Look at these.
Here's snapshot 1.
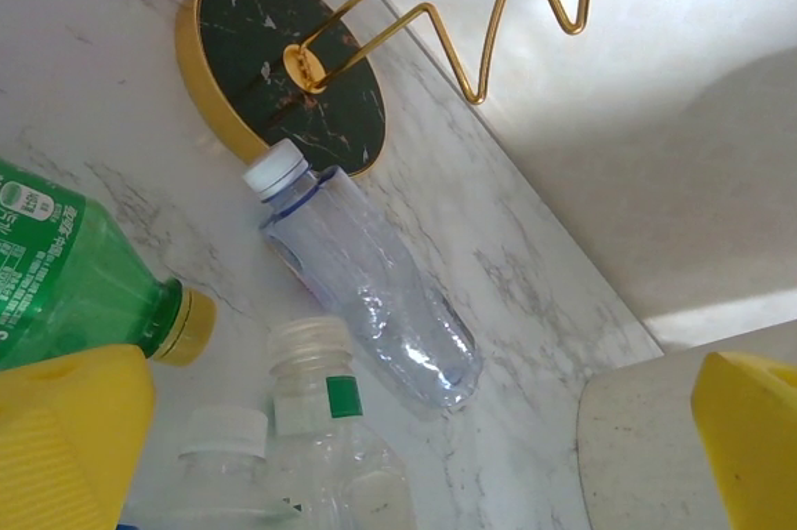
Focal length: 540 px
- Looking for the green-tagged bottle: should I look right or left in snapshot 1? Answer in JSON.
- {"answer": "left"}
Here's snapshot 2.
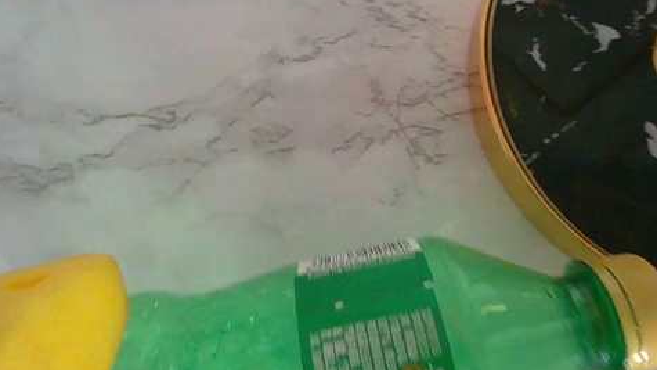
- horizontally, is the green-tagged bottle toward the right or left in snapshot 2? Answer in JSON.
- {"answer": "right"}
